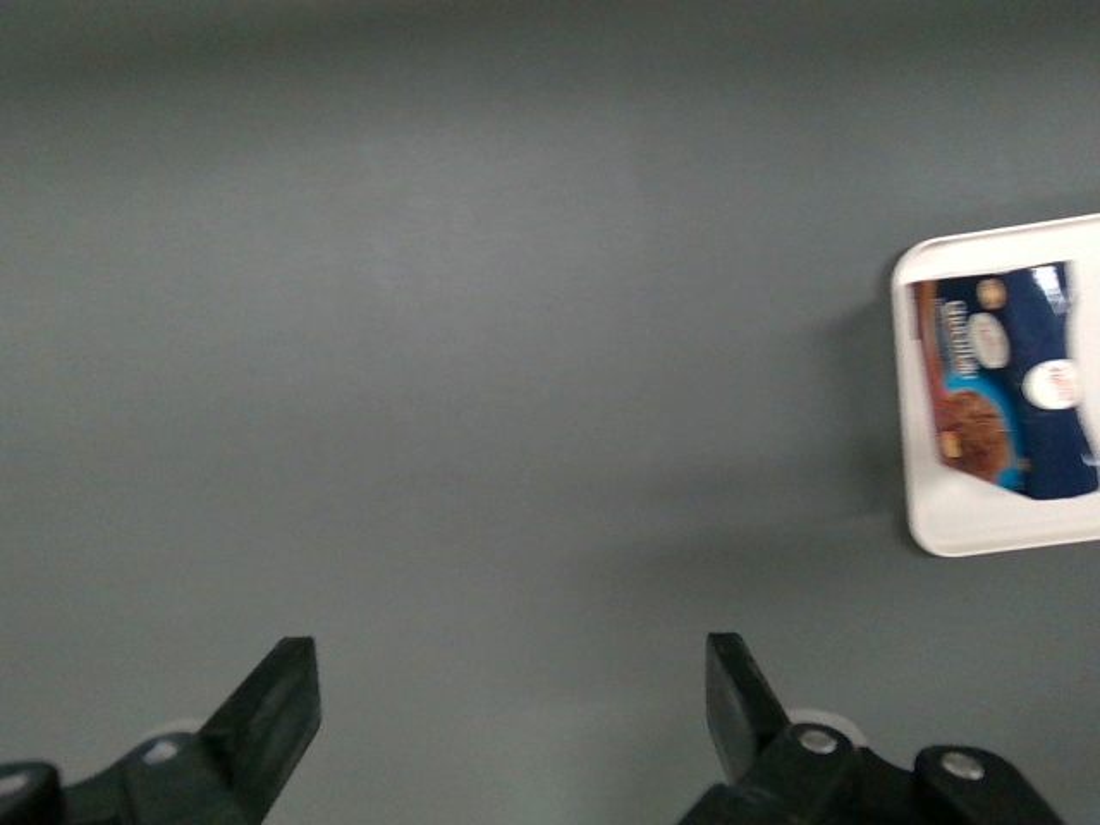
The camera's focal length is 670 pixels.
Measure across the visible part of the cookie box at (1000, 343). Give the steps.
True size ≈ 26.3 cm
Opposite edges: (993, 231), (1014, 548)
Size in the image = √((1014 - 993)² + (548 - 231)²) = 318 px
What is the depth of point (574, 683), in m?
0.61
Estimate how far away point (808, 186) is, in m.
0.54
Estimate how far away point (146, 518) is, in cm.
59.4
